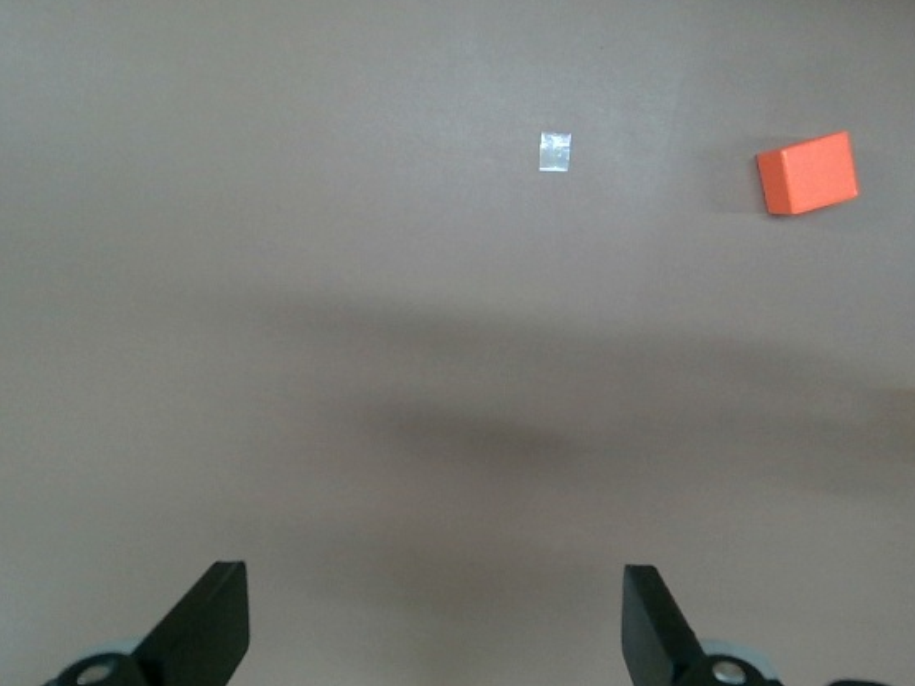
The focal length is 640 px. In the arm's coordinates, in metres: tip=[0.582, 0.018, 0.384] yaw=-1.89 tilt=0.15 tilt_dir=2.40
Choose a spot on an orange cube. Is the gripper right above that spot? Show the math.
Orange cube: pixel (807, 175)
Going straight down, the gripper lands at: (492, 309)
Error right in the image ~ 0.236 m
Error up in the image ~ 0.105 m
Image right, in the arm's axes = (cos(yaw), sin(yaw)) = (cos(-1.89), sin(-1.89)) = (-0.314, -0.949)
Image up, in the arm's axes = (-sin(yaw), cos(yaw)) = (0.949, -0.314)
Move = error right * image right + error up * image up = 0.236 * (-0.314, -0.949) + 0.105 * (0.949, -0.314) = (0.026, -0.257) m
Target = tip + move = (0.582, 0.018) + (0.026, -0.257) = (0.608, -0.239) m
Distance to move = sqrt(0.026**2 + (-0.257)**2) = 0.258 m
Lined up (within 0.02 m)? 0.258 >= 0.02, so no
